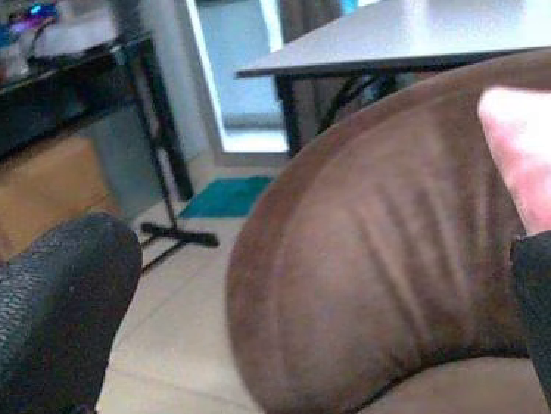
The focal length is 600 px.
The camera sees the surface at x=466, y=168 at a depth of 75.2 centimeters.
The camera is separated from the surface at x=397, y=404 by 73.7 centimeters.
As for the surface at x=439, y=405 and the surface at x=370, y=56, the farther away is the surface at x=370, y=56.
Along the camera's viewing axis, the surface at x=408, y=211 is 75.1 centimeters out.
The straight-line distance between the surface at x=466, y=168 and the surface at x=408, y=211 is 9.0 centimeters.
